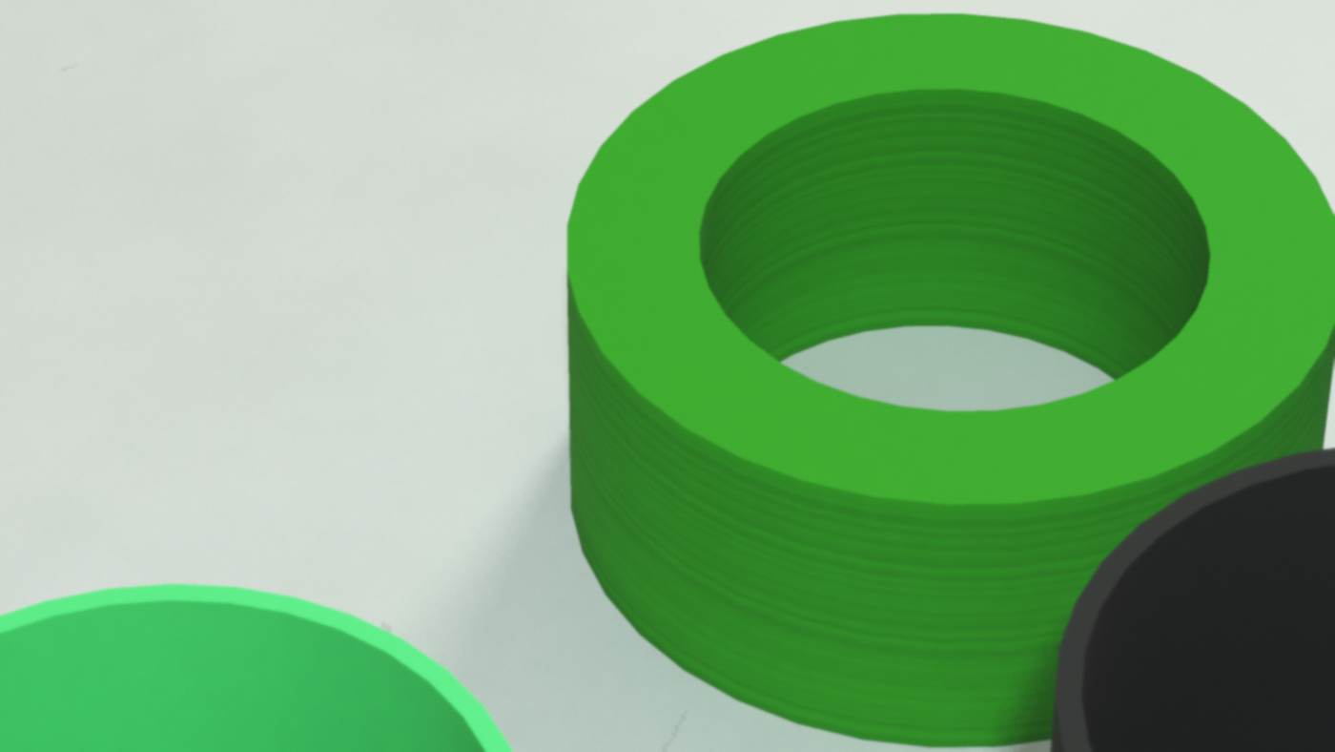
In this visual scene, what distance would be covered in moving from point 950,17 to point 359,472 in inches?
4.63

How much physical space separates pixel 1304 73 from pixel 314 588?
0.209m

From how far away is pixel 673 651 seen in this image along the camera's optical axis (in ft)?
2.250

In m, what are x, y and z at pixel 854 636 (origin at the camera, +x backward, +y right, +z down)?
(-0.662, 0.027, 0.037)

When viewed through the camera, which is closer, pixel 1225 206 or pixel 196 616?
pixel 196 616

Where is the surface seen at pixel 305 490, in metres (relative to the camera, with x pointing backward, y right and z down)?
(-0.716, -0.056, 0.018)

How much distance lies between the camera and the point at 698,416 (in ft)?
2.154

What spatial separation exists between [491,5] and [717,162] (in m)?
0.123

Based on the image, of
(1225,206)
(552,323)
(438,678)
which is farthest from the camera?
(552,323)

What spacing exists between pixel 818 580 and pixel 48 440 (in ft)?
0.453

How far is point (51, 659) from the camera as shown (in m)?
0.581

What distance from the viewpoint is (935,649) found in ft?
2.168

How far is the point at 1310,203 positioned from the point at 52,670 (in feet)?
0.709

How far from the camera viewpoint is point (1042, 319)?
0.740 meters

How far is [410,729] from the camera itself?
577 millimetres

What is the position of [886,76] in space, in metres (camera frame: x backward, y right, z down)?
(-0.717, 0.034, -0.046)

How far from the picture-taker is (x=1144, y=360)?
72.6 centimetres

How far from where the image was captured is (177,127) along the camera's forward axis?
78.6 centimetres

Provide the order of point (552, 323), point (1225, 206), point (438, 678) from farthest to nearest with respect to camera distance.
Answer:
point (552, 323) → point (1225, 206) → point (438, 678)

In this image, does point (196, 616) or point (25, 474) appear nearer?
point (196, 616)

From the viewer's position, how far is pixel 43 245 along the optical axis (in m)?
0.762

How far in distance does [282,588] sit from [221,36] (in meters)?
0.141
